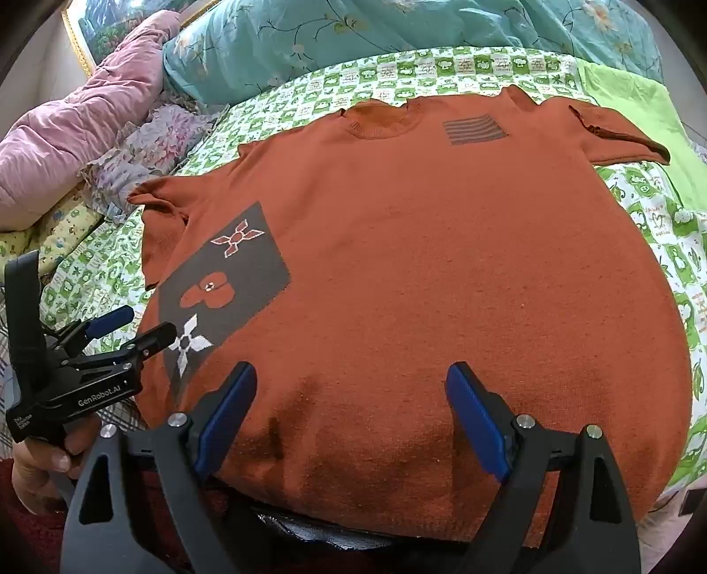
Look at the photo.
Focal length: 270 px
In camera coordinates, point [426, 109] has a depth of 34.3 cm.
From the lens, point [449, 228] is about 18.7 cm away.
The nearer to the camera, of point [311, 148] and point [237, 281], is point [237, 281].
Comparing point [379, 135] and point [445, 203], the more distant object is point [379, 135].
Measured point to point, point [445, 203] and point [237, 281] are 19.2 cm apart.
Point [472, 302] sits 14.2 cm from the camera.
